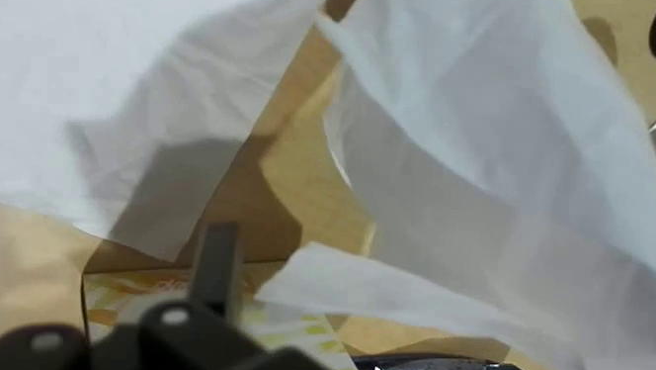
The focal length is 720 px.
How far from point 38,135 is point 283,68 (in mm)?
116

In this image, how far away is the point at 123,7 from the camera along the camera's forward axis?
306 mm

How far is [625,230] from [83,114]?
0.24 metres

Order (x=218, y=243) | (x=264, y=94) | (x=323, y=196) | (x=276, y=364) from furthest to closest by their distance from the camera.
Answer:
(x=323, y=196) > (x=264, y=94) > (x=218, y=243) > (x=276, y=364)

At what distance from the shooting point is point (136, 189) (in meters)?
0.34

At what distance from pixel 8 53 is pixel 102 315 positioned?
0.12 meters

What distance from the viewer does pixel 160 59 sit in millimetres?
322

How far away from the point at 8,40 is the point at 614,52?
32.2 centimetres

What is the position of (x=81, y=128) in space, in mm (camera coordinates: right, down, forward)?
(-111, -26, 321)

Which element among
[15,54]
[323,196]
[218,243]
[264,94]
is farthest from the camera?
[323,196]

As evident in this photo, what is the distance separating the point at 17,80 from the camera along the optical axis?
30.2cm

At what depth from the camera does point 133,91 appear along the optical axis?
1.060 ft

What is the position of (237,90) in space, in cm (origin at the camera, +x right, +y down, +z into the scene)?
(-4.3, -4.5, 34.2)

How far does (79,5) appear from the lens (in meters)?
0.30

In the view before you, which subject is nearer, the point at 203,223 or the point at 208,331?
the point at 208,331

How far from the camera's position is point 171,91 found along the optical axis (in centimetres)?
33.0

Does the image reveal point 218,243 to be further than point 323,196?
No

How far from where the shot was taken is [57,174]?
1.071 feet

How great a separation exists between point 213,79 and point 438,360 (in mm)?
242

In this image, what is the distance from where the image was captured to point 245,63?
0.34 meters

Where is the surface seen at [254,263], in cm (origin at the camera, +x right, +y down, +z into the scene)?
(-4.0, 4.2, 38.8)

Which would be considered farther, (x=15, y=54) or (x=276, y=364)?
(x=15, y=54)

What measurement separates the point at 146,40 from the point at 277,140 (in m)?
0.08
